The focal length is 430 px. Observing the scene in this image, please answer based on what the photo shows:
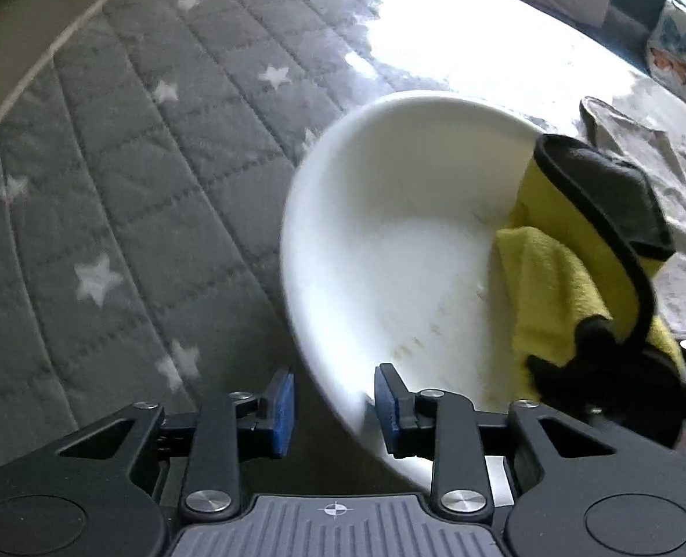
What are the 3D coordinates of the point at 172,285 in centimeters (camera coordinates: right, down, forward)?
(-8.0, 0.3, 19.1)

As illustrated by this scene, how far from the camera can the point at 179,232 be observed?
0.20 metres

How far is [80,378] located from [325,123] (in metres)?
0.20

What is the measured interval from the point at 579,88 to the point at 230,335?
0.43 meters

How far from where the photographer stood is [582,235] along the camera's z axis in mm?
189

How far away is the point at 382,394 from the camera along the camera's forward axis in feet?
0.41

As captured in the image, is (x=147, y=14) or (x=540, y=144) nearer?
(x=540, y=144)

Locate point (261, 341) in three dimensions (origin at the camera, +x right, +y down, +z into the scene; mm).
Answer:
(-37, 28, 191)

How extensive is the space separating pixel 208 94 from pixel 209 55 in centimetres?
4.5

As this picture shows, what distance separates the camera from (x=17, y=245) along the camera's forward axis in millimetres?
177

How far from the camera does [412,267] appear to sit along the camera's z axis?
0.21 m

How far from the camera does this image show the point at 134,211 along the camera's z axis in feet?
0.66

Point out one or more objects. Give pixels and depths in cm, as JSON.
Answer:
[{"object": "cloth", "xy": [564, 286], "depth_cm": 18.5}, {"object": "grey star-patterned cover", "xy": [118, 193], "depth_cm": 20.3}, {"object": "wide white bowl", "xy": [396, 251], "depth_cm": 20.7}]

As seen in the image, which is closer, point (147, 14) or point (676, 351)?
point (676, 351)

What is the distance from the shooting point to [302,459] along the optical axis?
0.566ft

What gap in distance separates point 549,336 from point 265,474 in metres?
0.14

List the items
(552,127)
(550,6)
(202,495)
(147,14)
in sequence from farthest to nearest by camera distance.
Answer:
(550,6)
(552,127)
(147,14)
(202,495)

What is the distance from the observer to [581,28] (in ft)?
4.17
